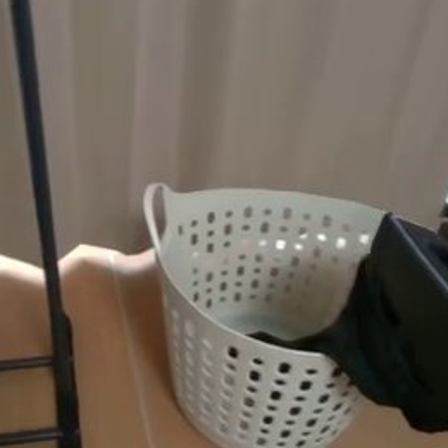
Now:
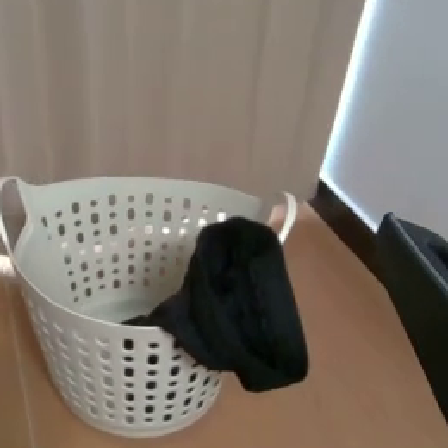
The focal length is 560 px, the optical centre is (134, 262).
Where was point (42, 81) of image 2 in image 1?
[177, 84]
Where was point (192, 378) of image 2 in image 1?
[336, 407]
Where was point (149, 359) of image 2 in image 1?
[301, 384]
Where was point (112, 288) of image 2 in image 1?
[232, 301]
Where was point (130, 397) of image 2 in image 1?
[268, 420]
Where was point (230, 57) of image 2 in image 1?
[372, 64]
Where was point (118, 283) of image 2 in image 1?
[238, 296]
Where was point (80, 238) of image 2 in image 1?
[210, 249]
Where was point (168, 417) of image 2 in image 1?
[300, 444]
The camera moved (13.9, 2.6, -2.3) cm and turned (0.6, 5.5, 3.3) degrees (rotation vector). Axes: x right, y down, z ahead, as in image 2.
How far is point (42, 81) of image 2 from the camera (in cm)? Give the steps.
Match in image 1: (177, 84)
Lens distortion: small
Without the rotation = (177, 84) rotated by (-0.6, -5.5, -3.3) degrees = (113, 90)
Shift in x = 113 - 42 = 71 px
Pixels from centre = 113 - 134 = -21 px
Depth = (focal length · move right - pixels from centre · move ahead) / shift = (560 · 13.9 - (-21) · (-2.3)) / 71 = (7784 - 48.3) / 71 = 7735.7 / 71 = 109.0 cm
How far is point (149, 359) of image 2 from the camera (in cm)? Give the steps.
Match in image 1: (301, 384)
Lens distortion: small
Without the rotation = (301, 384) rotated by (-0.6, -5.5, -3.3) degrees = (251, 379)
Shift in x = 251 - 149 = 102 px
Pixels from centre = 251 - 134 = 117 px
Depth = (focal length · move right - pixels from centre · move ahead) / shift = (560 · 13.9 - 117 · (-2.3)) / 102 = (7784 - (-269.1)) / 102 = 8053.1 / 102 = 79.0 cm
